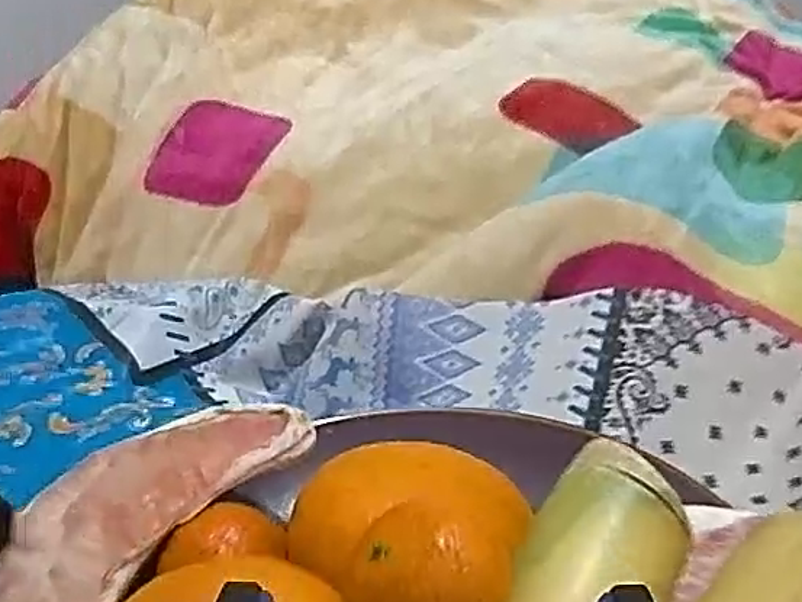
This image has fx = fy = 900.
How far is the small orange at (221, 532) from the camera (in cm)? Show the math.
Real span ≈ 2.9 cm
Edges: (167, 538), (281, 526)
Apparent span = √((281 − 167)² + (538 − 526)²) = 115 px
Distance = focal length × real span / apparent span = 900 × 2.9 / 115 = 22.7 cm
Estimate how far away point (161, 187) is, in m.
0.56
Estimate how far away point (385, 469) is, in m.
0.22
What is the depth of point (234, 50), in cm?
63.1
